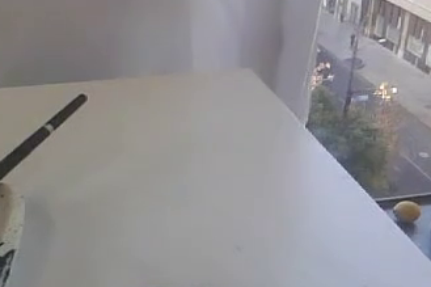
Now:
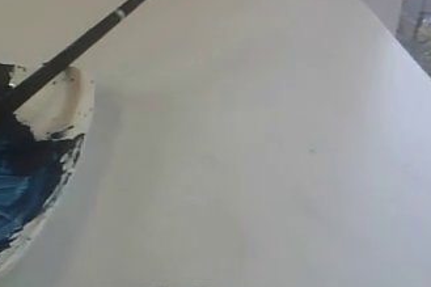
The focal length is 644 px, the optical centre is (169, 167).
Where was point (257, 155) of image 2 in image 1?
[185, 256]
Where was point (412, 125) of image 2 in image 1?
[329, 214]
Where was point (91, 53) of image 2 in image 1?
[20, 168]
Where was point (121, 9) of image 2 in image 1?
[49, 124]
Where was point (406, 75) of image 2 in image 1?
[322, 166]
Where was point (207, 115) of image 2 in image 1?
[136, 220]
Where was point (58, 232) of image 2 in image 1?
out of view
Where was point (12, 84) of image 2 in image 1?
out of view
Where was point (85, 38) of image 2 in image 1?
[13, 154]
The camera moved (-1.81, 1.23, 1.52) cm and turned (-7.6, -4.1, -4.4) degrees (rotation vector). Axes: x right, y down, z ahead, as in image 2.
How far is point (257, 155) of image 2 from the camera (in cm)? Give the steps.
In image 1: (185, 256)
Lens distortion: small
Without the rotation = (185, 256) rotated by (7.6, 4.1, 4.4) degrees = (227, 173)
Shift in x = 227 - 257 = -30 px
Pixels from centre = 227 - 169 = 58 px
Depth = (focal length * move right - pixels from centre * move ahead) / shift = (644 * (-1.81) - 58 * 1.52) / (-30) = (-1165.64 - 88.16) / (-30) = -1253.8 / (-30) = 41.8 cm
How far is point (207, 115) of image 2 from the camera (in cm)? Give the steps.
In image 1: (136, 220)
Lens distortion: small
Without the rotation = (136, 220) rotated by (7.6, 4.1, 4.4) degrees = (181, 134)
Shift in x = 181 - 207 = -26 px
Pixels from centre = 181 - 169 = 12 px
Depth = (focal length * move right - pixels from centre * move ahead) / shift = (644 * (-1.81) - 12 * 1.52) / (-26) = (-1165.64 - 18.24) / (-26) = -1183.88 / (-26) = 45.5 cm
